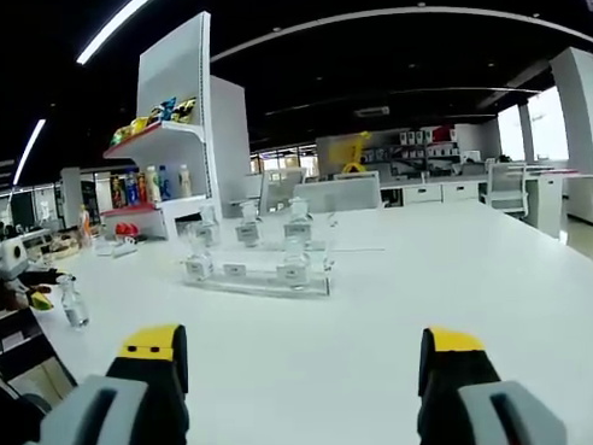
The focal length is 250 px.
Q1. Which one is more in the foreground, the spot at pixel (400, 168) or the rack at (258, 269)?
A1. The rack at (258, 269)

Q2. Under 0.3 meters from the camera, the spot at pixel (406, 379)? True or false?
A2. True

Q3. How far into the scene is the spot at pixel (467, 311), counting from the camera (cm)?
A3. 27.2 centimeters

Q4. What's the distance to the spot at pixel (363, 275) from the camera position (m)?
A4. 0.465 meters

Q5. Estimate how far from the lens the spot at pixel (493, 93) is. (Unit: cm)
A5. 392.9 centimeters

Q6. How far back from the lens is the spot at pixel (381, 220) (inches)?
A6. 36.8 inches

